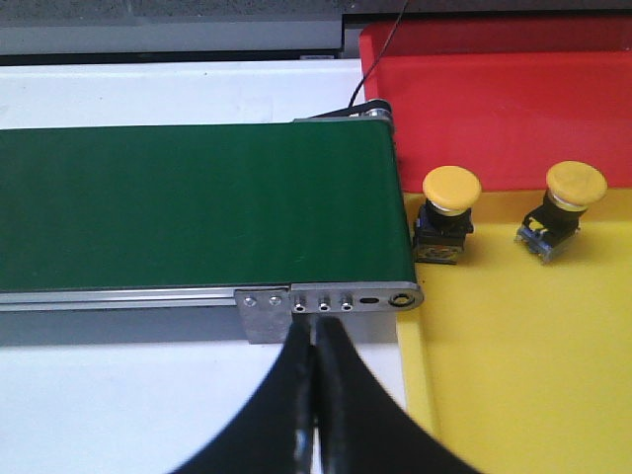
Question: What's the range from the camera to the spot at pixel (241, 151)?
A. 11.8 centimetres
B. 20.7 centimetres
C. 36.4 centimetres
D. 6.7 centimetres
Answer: C

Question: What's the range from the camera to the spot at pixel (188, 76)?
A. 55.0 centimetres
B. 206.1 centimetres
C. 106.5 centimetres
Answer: A

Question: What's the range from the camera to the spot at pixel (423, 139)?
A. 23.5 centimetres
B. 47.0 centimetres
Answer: B

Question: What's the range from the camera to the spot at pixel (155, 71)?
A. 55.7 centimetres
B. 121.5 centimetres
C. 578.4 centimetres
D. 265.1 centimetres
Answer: A

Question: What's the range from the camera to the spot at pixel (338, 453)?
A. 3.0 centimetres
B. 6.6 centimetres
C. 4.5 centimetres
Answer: B

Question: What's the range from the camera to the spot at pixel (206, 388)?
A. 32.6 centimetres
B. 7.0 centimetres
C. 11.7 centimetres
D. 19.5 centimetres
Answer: A

